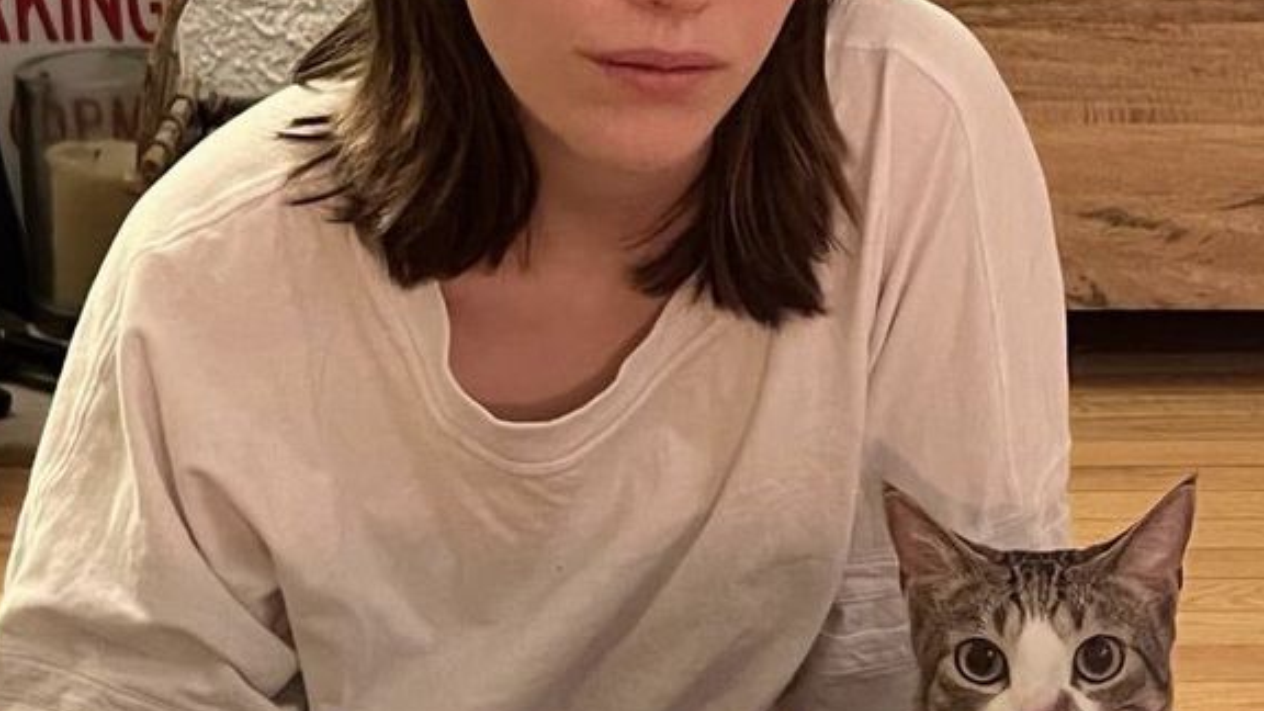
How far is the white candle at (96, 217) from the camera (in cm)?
275.2
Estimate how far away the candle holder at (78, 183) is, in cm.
285.9
